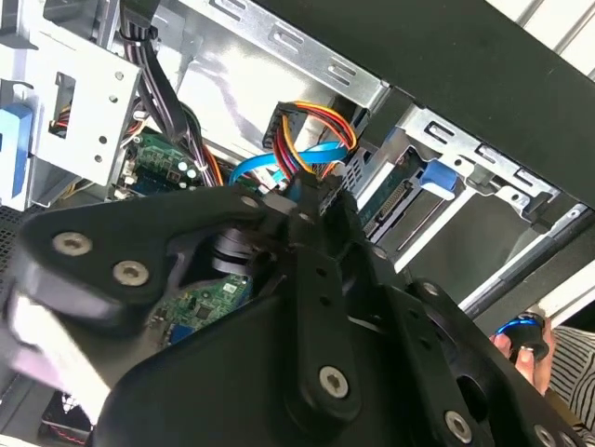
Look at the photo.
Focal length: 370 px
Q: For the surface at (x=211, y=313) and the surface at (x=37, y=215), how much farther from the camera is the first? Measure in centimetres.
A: 36.6
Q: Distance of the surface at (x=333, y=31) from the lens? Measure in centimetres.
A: 12.2
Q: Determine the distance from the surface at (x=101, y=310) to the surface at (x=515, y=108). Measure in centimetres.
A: 14.6
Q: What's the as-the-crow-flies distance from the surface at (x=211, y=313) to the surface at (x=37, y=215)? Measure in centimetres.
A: 38.5
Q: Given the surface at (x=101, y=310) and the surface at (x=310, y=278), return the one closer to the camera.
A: surface at (x=101, y=310)
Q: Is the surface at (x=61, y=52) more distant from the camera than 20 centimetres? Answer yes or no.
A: no
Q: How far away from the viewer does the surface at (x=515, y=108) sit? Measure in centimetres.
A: 13.4
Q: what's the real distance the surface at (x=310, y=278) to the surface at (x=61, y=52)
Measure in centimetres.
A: 13.2
